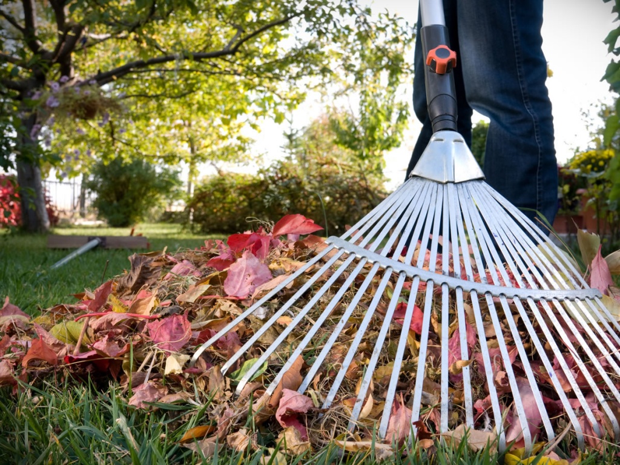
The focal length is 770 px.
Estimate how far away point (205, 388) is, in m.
2.186
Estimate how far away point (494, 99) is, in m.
2.585
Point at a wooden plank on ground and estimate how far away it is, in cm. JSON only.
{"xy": [105, 244], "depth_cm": 402.5}
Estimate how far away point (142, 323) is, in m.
2.316
